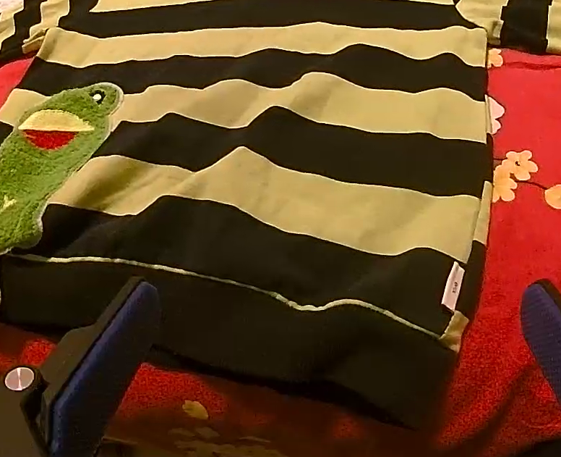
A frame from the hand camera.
The surface at (x=202, y=58) is how far from the camera? (in cm)
35.1
Tell me the distance between the camera and the surface at (x=430, y=161). (in cm)
25.9
how much deeper in the frame is the surface at (x=193, y=59) than the surface at (x=186, y=194)
(in cm)
8.7
Say the depth of the surface at (x=103, y=102). (in cm)
34.2
Let me know the depth of the surface at (x=458, y=117). (in cm)
27.2
